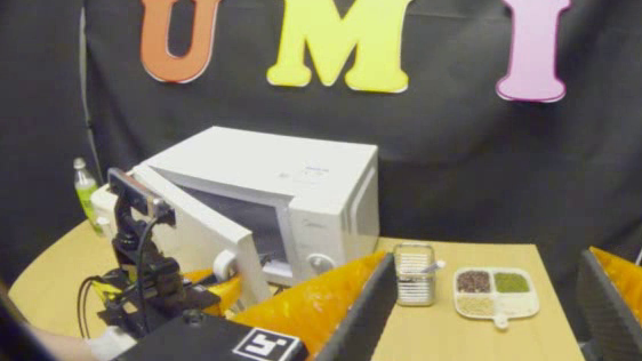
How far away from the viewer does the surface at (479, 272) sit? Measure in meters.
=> 0.664m
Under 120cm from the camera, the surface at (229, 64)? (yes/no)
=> Yes
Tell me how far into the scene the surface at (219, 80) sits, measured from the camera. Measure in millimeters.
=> 888mm
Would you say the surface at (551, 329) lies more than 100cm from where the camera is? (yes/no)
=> No
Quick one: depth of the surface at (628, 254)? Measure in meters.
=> 0.790m
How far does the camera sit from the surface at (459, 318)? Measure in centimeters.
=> 58.1cm
